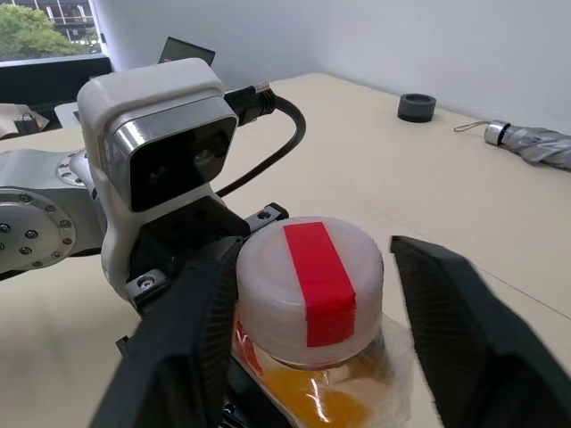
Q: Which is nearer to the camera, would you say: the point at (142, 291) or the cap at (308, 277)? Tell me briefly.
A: The cap at (308, 277), by the look of it.
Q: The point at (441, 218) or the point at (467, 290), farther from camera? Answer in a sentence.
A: The farther one is the point at (441, 218).
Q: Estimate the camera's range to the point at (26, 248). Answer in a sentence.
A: I'd estimate 19.5cm.
